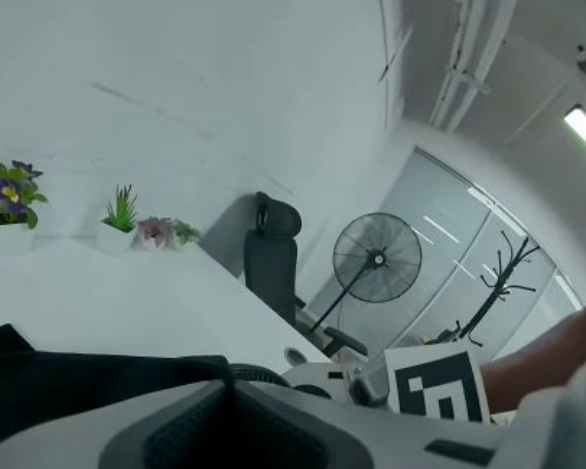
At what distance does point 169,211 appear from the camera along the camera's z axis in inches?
20.92

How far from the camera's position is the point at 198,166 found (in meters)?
0.549

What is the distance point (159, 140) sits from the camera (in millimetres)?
412

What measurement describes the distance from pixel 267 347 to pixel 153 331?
0.246 m

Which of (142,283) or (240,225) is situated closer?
(142,283)

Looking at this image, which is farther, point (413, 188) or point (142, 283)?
point (413, 188)

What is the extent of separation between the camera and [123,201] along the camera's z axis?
1.168ft

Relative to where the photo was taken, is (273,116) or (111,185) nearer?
(111,185)

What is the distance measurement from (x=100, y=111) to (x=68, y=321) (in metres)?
0.364

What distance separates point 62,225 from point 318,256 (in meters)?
2.340

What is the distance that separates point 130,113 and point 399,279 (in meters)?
2.000

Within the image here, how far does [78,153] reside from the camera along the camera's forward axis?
26.8 cm

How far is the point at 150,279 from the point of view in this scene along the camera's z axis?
14.84 inches

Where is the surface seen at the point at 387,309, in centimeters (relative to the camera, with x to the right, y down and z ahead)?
(115.9, 84.5, 253.7)

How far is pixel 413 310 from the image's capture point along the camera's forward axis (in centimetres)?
249.7

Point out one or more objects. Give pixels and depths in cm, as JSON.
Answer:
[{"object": "standing fan", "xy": [375, 259], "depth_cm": 200.1}]

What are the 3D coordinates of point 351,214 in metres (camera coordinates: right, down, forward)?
(0.673, -0.237, 2.619)

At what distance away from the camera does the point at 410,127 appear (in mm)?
2565
